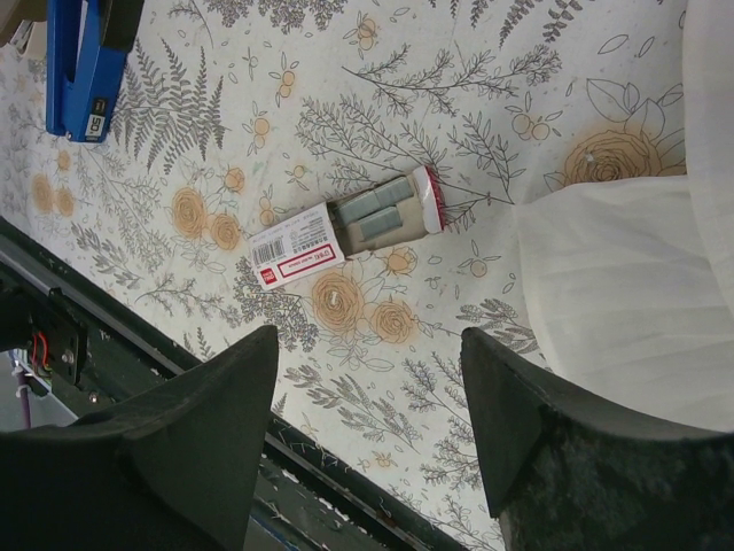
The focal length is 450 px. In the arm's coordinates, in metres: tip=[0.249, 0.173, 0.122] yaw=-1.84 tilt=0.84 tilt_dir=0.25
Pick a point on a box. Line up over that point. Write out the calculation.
Box: pixel (398, 211)
Going straight down, the gripper lands at: (473, 282)
Error right in the image ≈ -0.045 m
Error up in the image ≈ 0.039 m
Image right, in the arm's axes = (cos(yaw), sin(yaw)) = (cos(-1.84), sin(-1.84)) = (-0.266, -0.964)
Image up, in the arm's axes = (-sin(yaw), cos(yaw)) = (0.964, -0.266)
Move = error right * image right + error up * image up = -0.045 * (-0.266, -0.964) + 0.039 * (0.964, -0.266) = (0.050, 0.033) m
New position = tip + move = (0.249, 0.173) + (0.050, 0.033) = (0.299, 0.206) m
Length of the move = sqrt(0.050^2 + 0.033^2) = 0.060 m
Lined up already (within 0.02 m)? 0.060 >= 0.02, so no
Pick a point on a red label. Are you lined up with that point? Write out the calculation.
Red label: pixel (302, 263)
Going straight down, the gripper lands at: (473, 282)
Error right in the image ≈ -0.105 m
Error up in the image ≈ 0.007 m
Image right, in the arm's axes = (cos(yaw), sin(yaw)) = (cos(-1.84), sin(-1.84)) = (-0.266, -0.964)
Image up, in the arm's axes = (-sin(yaw), cos(yaw)) = (0.964, -0.266)
Move = error right * image right + error up * image up = -0.105 * (-0.266, -0.964) + 0.007 * (0.964, -0.266) = (0.035, 0.099) m
New position = tip + move = (0.249, 0.173) + (0.035, 0.099) = (0.284, 0.272) m
Length of the move = sqrt(0.035^2 + 0.099^2) = 0.105 m
Lined up (within 0.02 m)? 0.105 >= 0.02, so no
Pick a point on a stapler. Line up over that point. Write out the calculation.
Stapler: pixel (83, 85)
Going straight down, the gripper lands at: (473, 282)
Error right in the image ≈ -0.308 m
Error up in the image ≈ 0.138 m
Image right, in the arm's axes = (cos(yaw), sin(yaw)) = (cos(-1.84), sin(-1.84)) = (-0.266, -0.964)
Image up, in the arm's axes = (-sin(yaw), cos(yaw)) = (0.964, -0.266)
Move = error right * image right + error up * image up = -0.308 * (-0.266, -0.964) + 0.138 * (0.964, -0.266) = (0.215, 0.260) m
New position = tip + move = (0.249, 0.173) + (0.215, 0.260) = (0.464, 0.433) m
Length of the move = sqrt(0.215^2 + 0.260^2) = 0.337 m
Lined up already (within 0.02 m)? 0.337 >= 0.02, so no
